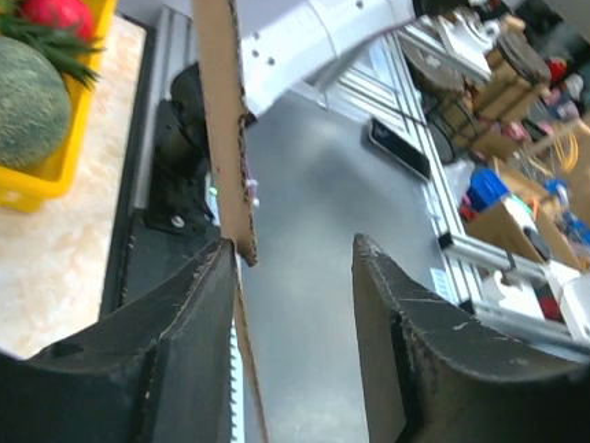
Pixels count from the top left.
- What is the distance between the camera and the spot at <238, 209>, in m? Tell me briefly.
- From the lens, the spot at <238, 209> is about 0.145 m away.
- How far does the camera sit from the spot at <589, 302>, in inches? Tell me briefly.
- From the lens, the spot at <589, 302> is about 36.8 in away.
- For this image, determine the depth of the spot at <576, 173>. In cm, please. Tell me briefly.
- From the lens, the spot at <576, 173> is about 291.0 cm away.
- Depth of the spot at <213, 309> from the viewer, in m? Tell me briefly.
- The spot at <213, 309> is at a depth of 0.109 m.
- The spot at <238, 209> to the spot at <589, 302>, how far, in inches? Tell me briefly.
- The Euclidean distance from the spot at <238, 209> to the spot at <589, 302> measures 37.7 in.
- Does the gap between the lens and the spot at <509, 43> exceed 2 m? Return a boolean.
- true
